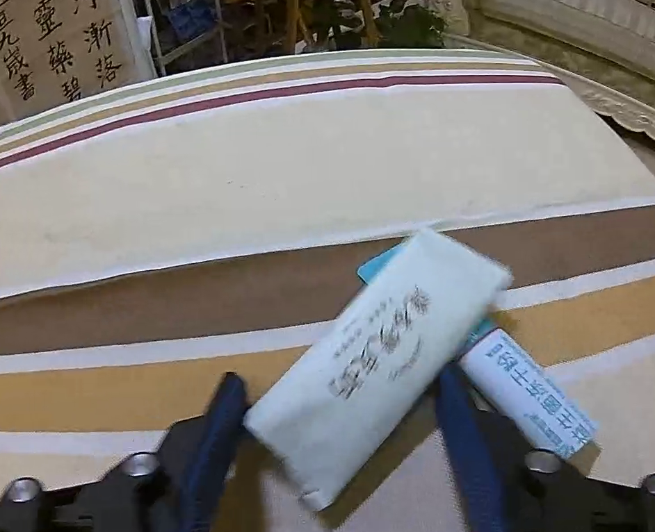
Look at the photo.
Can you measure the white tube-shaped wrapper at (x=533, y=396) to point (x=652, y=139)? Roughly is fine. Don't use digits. One hundred fifty-six centimetres.
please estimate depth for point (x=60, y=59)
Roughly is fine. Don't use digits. Sixty-seven centimetres.
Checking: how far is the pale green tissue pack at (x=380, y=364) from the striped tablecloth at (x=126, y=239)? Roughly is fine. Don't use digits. Twelve centimetres.
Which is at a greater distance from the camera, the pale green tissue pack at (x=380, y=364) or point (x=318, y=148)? Point (x=318, y=148).
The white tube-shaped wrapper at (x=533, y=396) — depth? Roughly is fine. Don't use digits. Eleven centimetres.
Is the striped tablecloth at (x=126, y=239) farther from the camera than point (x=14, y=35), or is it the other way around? Point (x=14, y=35).
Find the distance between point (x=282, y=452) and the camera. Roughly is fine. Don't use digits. Ten centimetres.
